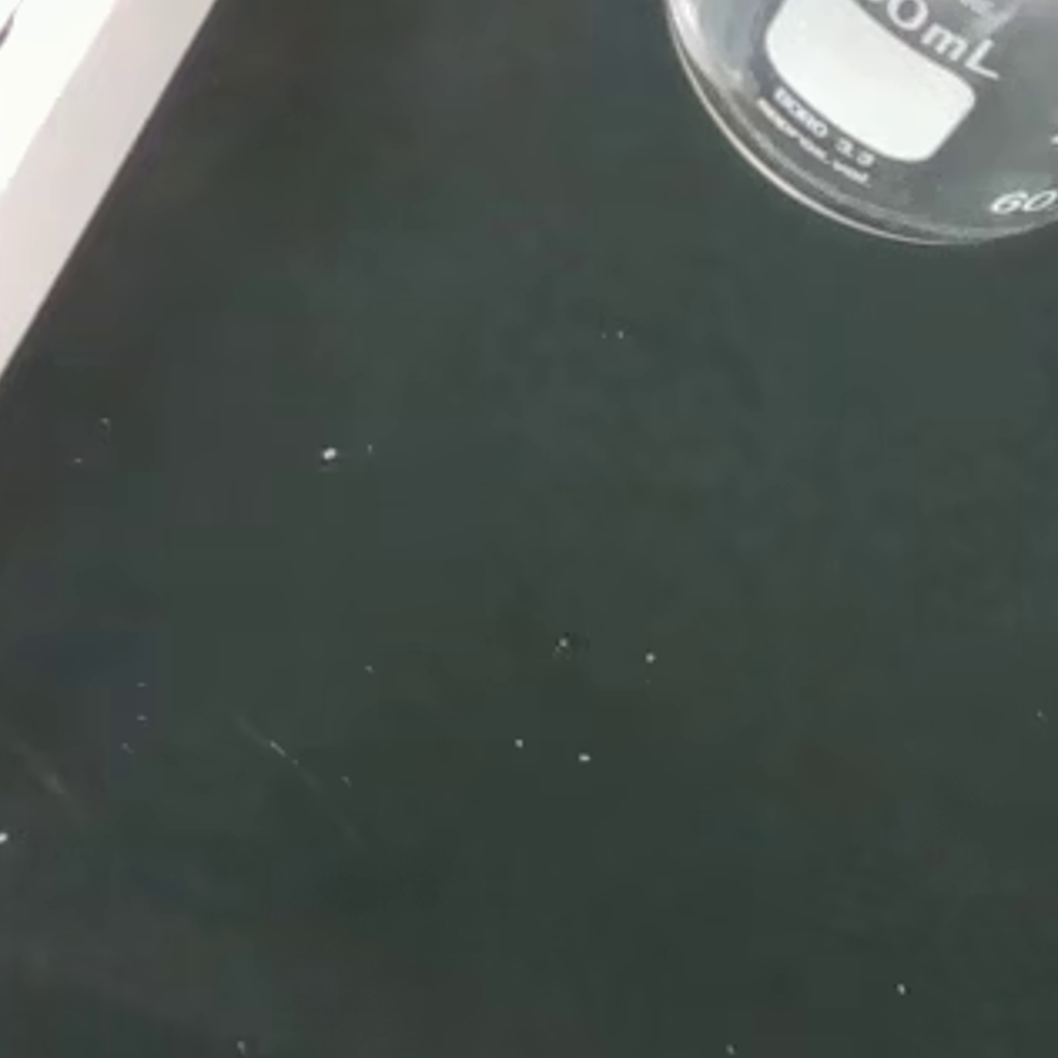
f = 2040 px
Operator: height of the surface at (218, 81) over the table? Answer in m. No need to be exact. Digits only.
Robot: 0.00
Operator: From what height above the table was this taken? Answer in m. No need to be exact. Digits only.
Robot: 0.33
